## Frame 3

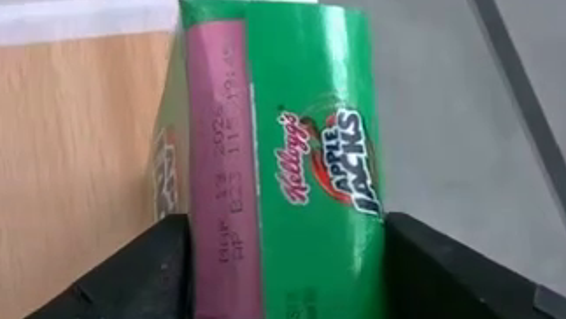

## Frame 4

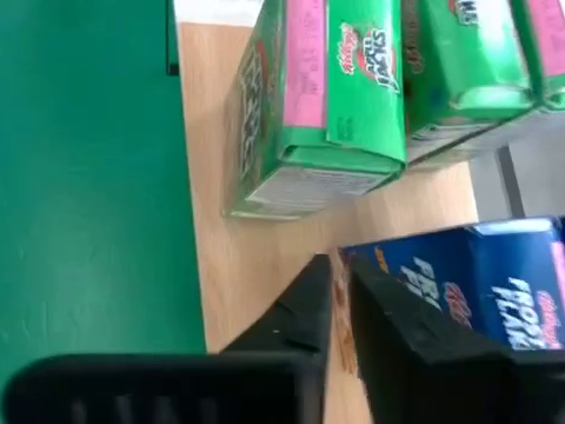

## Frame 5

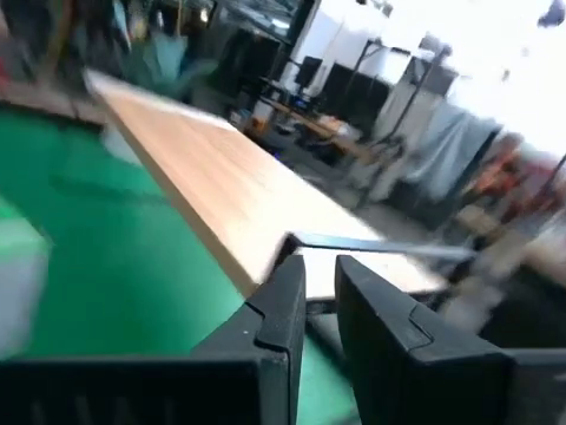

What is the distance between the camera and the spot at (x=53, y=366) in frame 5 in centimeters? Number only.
3.5
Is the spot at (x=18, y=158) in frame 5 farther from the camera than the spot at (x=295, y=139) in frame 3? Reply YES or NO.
YES.
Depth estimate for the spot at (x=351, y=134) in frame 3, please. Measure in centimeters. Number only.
10.1
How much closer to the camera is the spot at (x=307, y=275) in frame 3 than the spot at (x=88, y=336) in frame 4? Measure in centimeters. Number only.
23.1
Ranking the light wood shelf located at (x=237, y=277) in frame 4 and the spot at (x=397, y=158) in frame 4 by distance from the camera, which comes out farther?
light wood shelf located at (x=237, y=277) in frame 4
